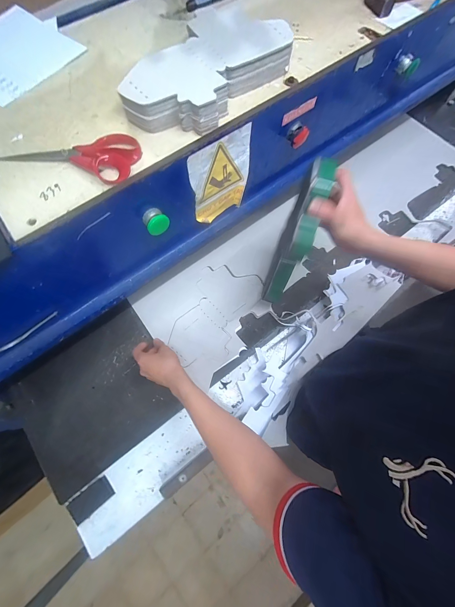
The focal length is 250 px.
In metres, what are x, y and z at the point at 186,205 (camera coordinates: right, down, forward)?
(-0.076, -0.181, 0.471)

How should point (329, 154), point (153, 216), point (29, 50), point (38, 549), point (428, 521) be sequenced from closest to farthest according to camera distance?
point (428, 521) → point (153, 216) → point (29, 50) → point (329, 154) → point (38, 549)

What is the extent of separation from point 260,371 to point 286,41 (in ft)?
2.006

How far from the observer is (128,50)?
1.538 ft

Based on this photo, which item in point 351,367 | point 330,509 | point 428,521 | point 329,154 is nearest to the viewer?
point 428,521

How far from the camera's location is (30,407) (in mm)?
566

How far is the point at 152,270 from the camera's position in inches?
20.95

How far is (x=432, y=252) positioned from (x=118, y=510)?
0.754 m

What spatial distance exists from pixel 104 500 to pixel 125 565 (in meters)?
1.139

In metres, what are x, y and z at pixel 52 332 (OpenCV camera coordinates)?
(-0.330, 0.055, 0.481)

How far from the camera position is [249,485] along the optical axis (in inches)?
13.76

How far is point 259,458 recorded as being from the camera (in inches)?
14.61

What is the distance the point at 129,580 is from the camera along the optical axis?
1218 mm

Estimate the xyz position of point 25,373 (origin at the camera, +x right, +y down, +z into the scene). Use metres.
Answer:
(-0.462, 0.161, 0.585)

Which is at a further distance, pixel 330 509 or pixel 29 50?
pixel 29 50

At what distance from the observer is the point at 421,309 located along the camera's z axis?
375 millimetres

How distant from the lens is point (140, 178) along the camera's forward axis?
361 mm

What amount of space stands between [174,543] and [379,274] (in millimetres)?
1529

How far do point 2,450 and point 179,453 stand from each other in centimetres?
106.5

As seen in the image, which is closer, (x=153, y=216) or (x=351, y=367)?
(x=351, y=367)

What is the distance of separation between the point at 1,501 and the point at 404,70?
6.398 feet

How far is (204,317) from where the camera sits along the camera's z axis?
62.8 centimetres

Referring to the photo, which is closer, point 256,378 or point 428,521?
point 428,521
